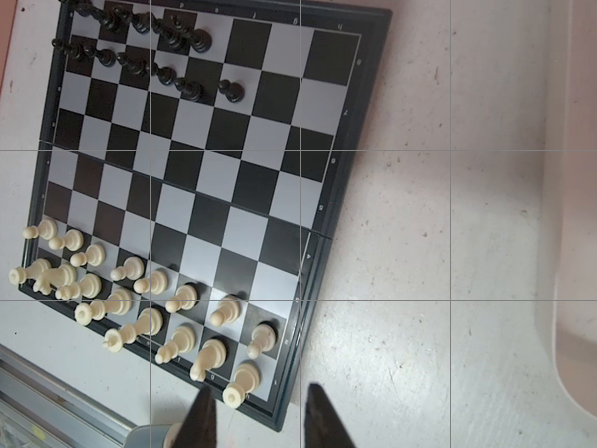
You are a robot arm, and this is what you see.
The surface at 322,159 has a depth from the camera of 0.217 m.
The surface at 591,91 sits 0.199 m from the camera.
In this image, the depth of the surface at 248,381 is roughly 0.235 m.
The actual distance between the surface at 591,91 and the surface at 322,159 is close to 0.139 m.
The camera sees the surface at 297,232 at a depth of 0.225 m.
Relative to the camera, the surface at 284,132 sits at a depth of 0.221 m.
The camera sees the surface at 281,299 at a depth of 0.232 m.
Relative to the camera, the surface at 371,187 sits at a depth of 0.232 m.
